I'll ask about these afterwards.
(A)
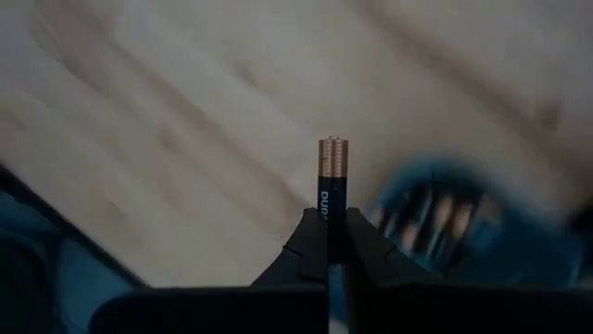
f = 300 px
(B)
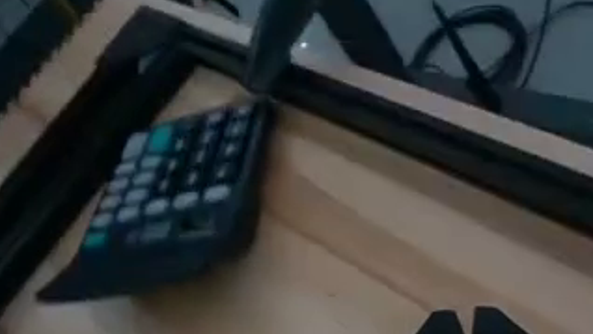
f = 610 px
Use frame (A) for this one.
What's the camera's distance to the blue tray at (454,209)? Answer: around 8.4 in
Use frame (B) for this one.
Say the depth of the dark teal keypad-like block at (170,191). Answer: around 14.8 in
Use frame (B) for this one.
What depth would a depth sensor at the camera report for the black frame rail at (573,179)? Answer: around 9.8 in
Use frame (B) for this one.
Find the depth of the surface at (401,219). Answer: around 12.2 in
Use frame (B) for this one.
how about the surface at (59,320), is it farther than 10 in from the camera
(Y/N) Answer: Y
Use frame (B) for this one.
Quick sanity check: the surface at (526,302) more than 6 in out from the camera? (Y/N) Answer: Y
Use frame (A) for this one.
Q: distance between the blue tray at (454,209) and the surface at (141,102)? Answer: around 10.3 in
